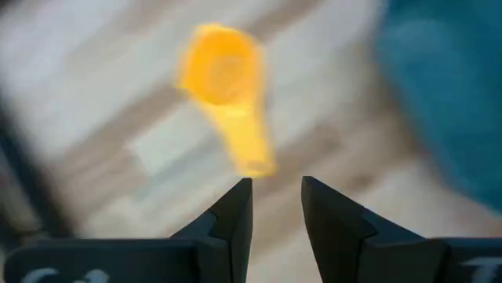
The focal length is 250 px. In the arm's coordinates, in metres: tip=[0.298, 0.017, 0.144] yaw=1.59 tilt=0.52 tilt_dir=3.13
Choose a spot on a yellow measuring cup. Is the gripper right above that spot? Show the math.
Yellow measuring cup: at (223, 75)
Where the gripper would land: (261, 187)
Error right in the picture: about -0.038 m
Error up in the picture: about 0.114 m
Picture right, in the arm's axes = (cos(yaw), sin(yaw)) = (cos(1.59), sin(1.59)) = (-0.019, 1.000)
Picture up, in the arm's axes = (-sin(yaw), cos(yaw)) = (-1.000, -0.019)
Move = error right * picture right + error up * picture up = -0.038 * (-0.019, 1.000) + 0.114 * (-1.000, -0.019) = (-0.113, -0.040) m
Target = tip + move = (0.298, 0.017) + (-0.113, -0.040) = (0.185, -0.023) m
Length of the move = sqrt((-0.113)^2 + (-0.040)^2) = 0.120 m
Lined up (within 0.02 m)? 0.120 >= 0.02, so no
